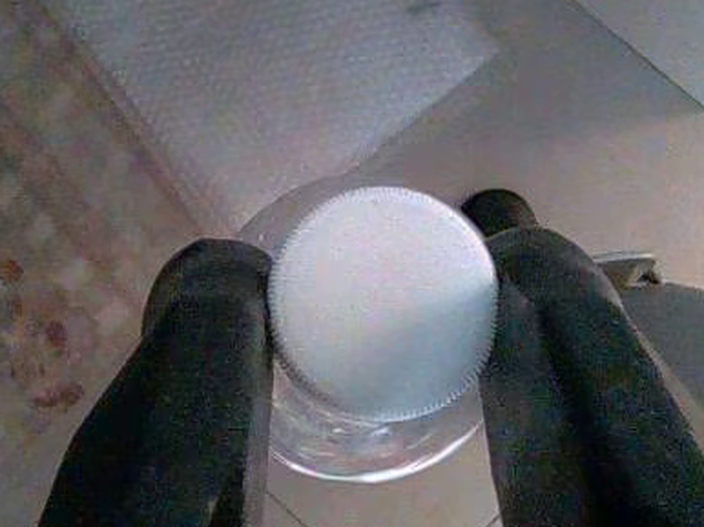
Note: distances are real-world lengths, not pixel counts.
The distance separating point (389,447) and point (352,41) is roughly 53.8 centimetres.
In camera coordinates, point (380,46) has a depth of 60.5 centimetres.
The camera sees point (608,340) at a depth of 7.3 centimetres.
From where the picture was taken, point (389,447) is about 11.2 centimetres away.
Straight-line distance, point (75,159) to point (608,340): 64.7 centimetres.
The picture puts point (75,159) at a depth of 65.1 centimetres.
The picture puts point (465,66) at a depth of 59.9 centimetres.
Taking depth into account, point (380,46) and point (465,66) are 7.2 centimetres apart.
